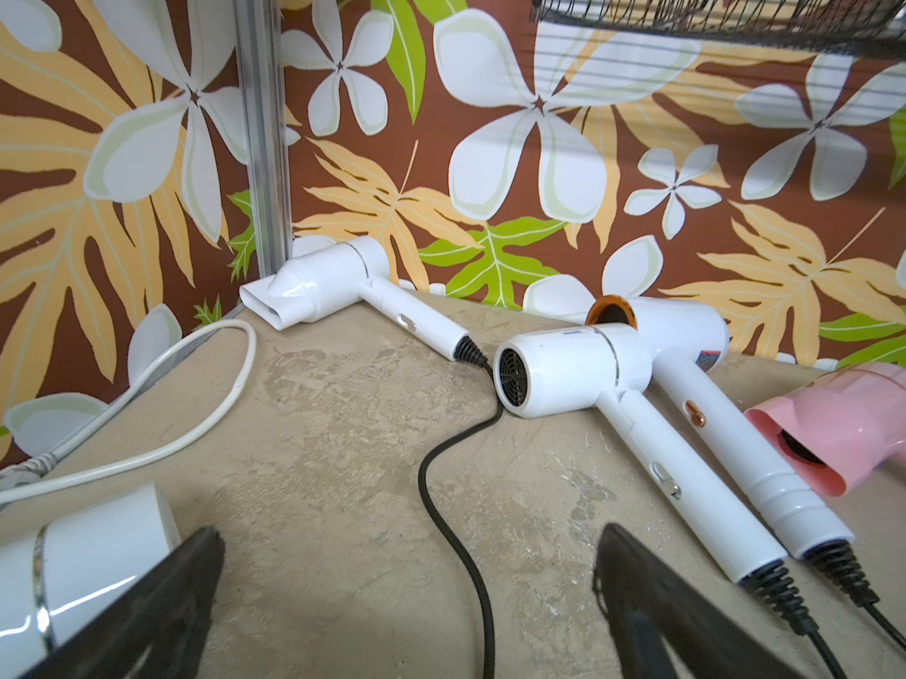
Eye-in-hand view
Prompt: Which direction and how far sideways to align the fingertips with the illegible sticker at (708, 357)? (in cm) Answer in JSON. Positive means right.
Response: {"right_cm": 28.2}

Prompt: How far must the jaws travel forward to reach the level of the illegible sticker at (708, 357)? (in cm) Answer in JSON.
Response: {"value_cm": 25.1}

